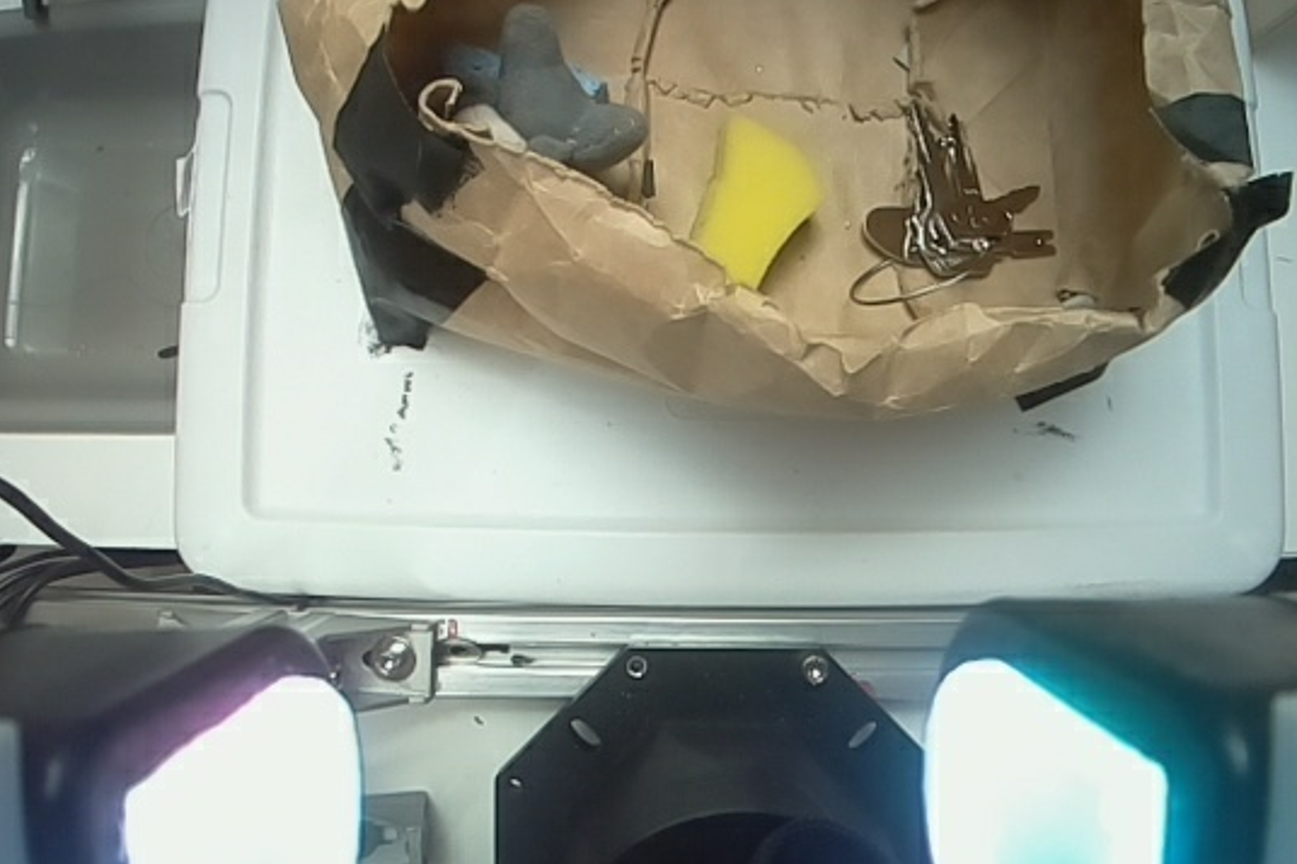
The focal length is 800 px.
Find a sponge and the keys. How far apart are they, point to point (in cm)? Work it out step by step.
Sponge: at (753, 202), depth ~ 27.6 cm
Keys: at (952, 214), depth ~ 29.1 cm
Difference in the image plane ~ 7.7 cm
Depth difference = 29.1 - 27.6 = 1.5 cm
Total distance = sqrt(difference in the image plane**2 + depth difference**2) = sqrt(7.7**2 + 1.5**2) = 7.8 cm
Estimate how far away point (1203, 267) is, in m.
0.173
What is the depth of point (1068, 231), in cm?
29.3
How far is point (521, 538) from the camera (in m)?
0.292
